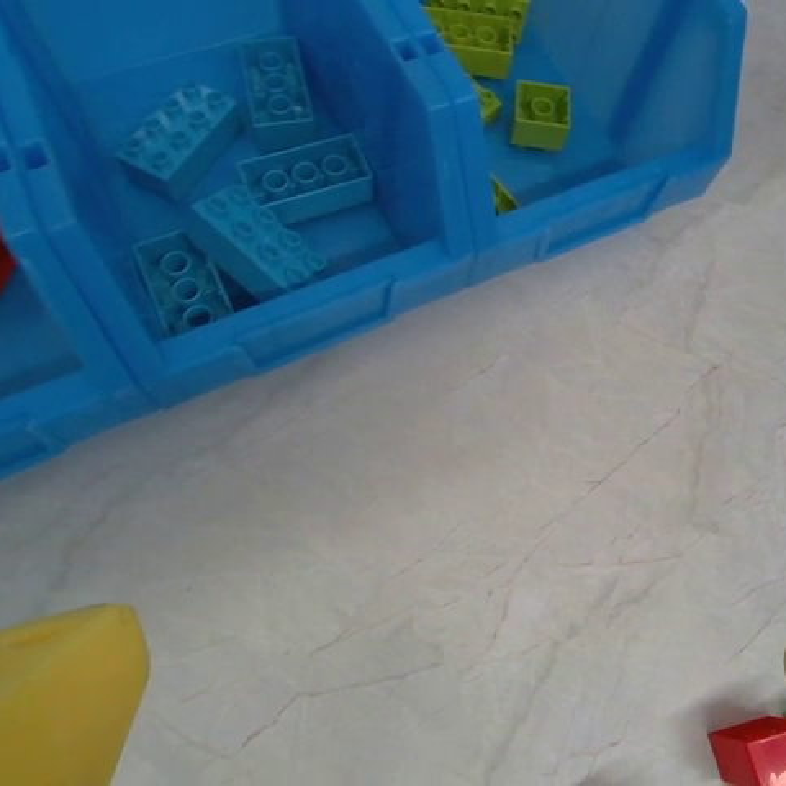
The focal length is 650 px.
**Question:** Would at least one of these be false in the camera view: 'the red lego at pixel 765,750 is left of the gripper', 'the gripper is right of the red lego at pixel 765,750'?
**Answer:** yes

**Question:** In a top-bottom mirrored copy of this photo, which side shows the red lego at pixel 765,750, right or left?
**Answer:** right

